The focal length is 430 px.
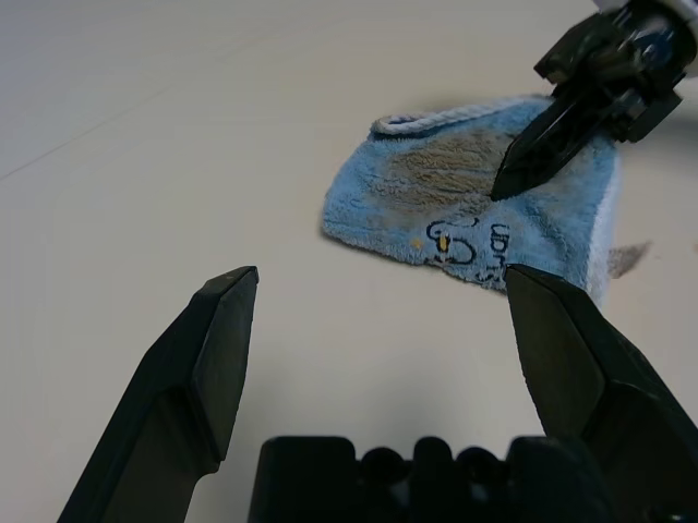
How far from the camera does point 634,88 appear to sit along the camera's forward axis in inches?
10.54

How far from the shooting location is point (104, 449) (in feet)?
0.220

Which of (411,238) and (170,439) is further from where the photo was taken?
(411,238)

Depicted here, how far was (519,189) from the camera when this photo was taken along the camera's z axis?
0.940 ft

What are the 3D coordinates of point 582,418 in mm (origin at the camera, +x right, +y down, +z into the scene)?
(45, 30, 83)

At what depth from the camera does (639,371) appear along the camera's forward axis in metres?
0.078

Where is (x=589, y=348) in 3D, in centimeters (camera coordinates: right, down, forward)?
(4.7, 1.7, 8.4)

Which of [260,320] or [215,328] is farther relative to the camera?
[260,320]

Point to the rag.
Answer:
[469,213]

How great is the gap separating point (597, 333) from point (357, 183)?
229 mm

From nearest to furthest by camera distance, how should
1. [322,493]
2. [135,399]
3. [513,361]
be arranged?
[322,493] < [135,399] < [513,361]

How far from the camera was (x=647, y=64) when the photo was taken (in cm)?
25.7

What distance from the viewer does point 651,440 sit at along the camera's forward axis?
0.072 meters

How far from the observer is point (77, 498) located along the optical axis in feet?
0.200

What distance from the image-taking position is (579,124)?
0.279m

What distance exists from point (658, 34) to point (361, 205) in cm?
20.4

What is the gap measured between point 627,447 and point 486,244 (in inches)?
7.78

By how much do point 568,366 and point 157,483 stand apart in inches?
3.26
